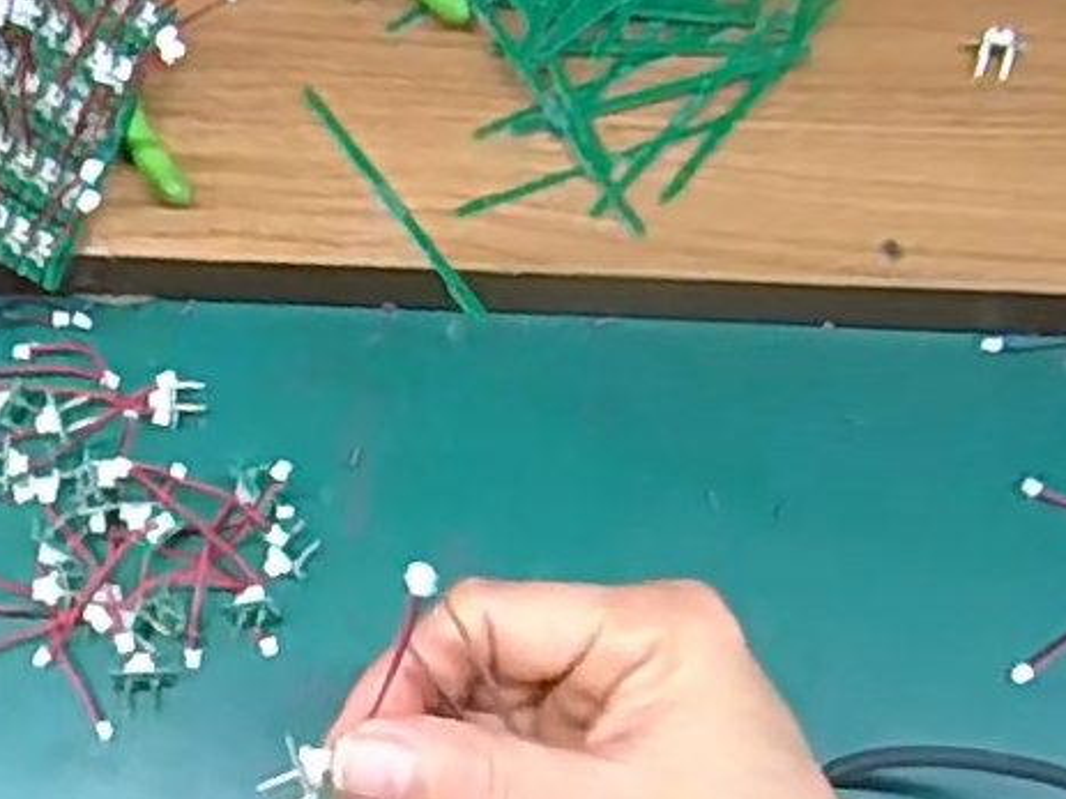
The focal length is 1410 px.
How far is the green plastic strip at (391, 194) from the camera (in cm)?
39.2
